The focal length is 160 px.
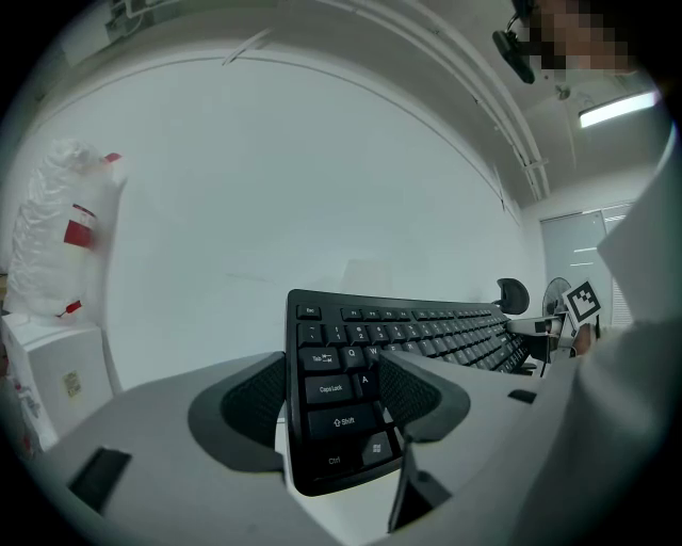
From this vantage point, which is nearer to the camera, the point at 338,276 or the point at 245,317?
the point at 245,317

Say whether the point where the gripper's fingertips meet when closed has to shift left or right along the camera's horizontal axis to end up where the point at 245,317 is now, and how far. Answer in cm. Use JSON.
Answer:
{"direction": "left", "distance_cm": 25.5}

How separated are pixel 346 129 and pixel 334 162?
208 millimetres

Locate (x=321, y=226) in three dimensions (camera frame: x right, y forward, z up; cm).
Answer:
(-5.8, 47.1, 13.8)

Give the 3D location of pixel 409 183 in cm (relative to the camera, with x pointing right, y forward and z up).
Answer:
(30.7, 63.0, 39.3)

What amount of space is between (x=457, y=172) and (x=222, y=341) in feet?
4.84

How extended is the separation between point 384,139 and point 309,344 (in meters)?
0.86

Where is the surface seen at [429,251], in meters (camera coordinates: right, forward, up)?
(0.389, 0.644, 0.092)

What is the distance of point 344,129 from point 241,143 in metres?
0.40

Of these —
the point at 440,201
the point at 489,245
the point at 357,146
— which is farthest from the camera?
the point at 489,245

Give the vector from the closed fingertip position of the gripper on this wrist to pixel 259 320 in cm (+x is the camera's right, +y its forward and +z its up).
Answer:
(-22.1, 27.7, -7.4)

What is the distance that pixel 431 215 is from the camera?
667 millimetres

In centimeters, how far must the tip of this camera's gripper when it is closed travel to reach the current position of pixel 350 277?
27.2

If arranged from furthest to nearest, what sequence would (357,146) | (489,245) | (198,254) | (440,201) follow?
1. (489,245)
2. (440,201)
3. (357,146)
4. (198,254)

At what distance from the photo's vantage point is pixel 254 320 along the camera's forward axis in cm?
38.2

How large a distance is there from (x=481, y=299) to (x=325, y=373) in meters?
1.17

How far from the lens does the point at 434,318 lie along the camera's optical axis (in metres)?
0.15

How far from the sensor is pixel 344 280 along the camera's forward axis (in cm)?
38.7

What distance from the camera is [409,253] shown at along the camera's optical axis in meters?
0.60

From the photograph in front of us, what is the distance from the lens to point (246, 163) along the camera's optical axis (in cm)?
39.5

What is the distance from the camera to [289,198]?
0.44 m

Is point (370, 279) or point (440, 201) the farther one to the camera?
point (440, 201)

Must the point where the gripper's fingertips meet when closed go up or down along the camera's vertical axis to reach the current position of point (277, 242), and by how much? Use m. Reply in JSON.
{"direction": "up", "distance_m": 0.135}

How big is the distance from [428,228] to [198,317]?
88.6 centimetres

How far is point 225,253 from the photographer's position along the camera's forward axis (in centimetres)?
37.1

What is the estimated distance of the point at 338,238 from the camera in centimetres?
48.9
